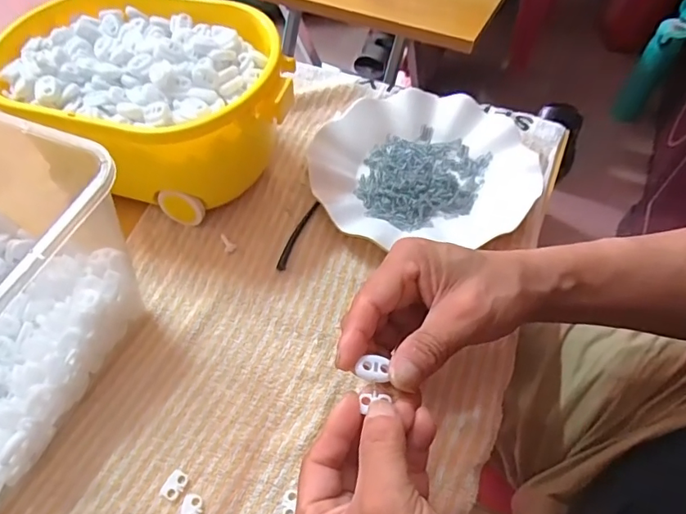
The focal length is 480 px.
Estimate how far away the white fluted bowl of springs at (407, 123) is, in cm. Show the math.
Endpoints: (308, 173), (542, 173)
Actual size ≈ 20.4 cm
Size in the image = 542 − 308 = 234 px
Depth = focal length × actual size ÷ size in the image = 480 × 20.4 ÷ 234 = 41.8 cm
